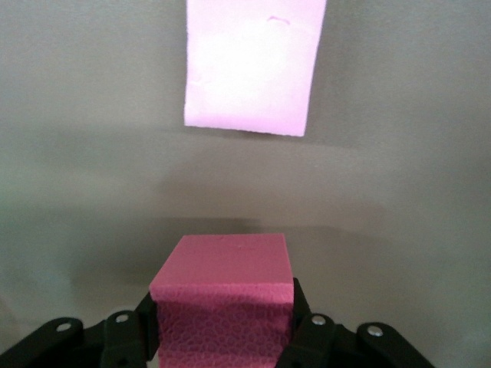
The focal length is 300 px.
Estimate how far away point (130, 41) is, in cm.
18.8
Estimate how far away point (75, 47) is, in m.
0.19
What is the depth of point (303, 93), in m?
0.13
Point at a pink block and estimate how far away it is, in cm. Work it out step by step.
Pixel: (253, 47)
Endpoints: (188, 65), (313, 67)
Apparent size = sqrt((313 - 188)^2 + (67 - 65)^2) = 125 px
True size ≈ 5.5 cm
Distance from the camera = focal length * true size / apparent size = 300 * 5.5 / 125 = 13.2 cm
